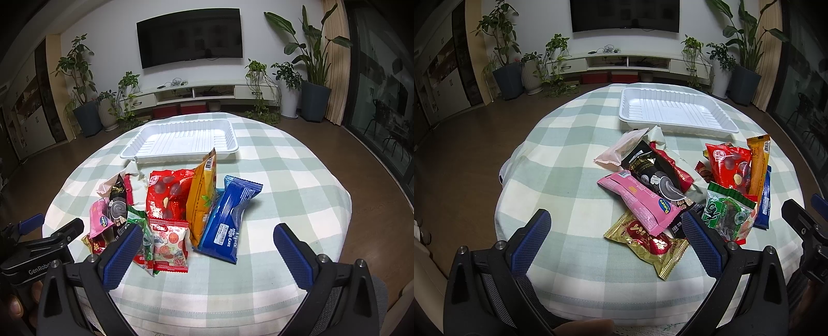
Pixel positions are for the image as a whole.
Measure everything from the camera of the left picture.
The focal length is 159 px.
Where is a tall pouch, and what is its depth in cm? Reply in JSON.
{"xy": [201, 199], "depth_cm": 17.3}
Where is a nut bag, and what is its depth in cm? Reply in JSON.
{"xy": [167, 196], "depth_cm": 18.5}
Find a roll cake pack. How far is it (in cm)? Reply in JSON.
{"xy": [230, 222], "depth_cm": 17.7}
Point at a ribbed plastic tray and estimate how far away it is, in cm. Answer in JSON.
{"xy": [181, 140], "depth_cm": 41.3}
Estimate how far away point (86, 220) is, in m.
0.220
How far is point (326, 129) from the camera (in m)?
1.579
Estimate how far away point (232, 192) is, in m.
0.198
